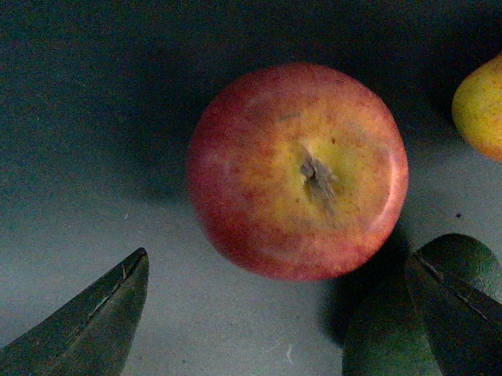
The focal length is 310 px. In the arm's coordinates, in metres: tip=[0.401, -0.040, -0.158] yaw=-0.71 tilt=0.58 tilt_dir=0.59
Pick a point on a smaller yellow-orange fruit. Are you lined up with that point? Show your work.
Smaller yellow-orange fruit: pixel (480, 106)
Spot straight below the gripper: (275, 261)
Offset right in the picture ≈ 0.089 m
Offset up in the picture ≈ 0.061 m
Picture right, in the arm's axes = (cos(yaw), sin(yaw)) = (cos(-0.71), sin(-0.71)) = (0.758, -0.652)
Picture up, in the arm's axes = (-sin(yaw), cos(yaw)) = (0.652, 0.758)
Move = offset right * picture right + offset up * picture up = 0.089 * (0.758, -0.652) + 0.061 * (0.652, 0.758) = (0.107, -0.012) m
Target = tip + move = (0.401, -0.040) + (0.107, -0.012) = (0.508, -0.052) m
Length of the move = sqrt(0.107^2 + (-0.012)^2) = 0.108 m
Lined up (within 0.02 m)? 0.108 >= 0.02, so no
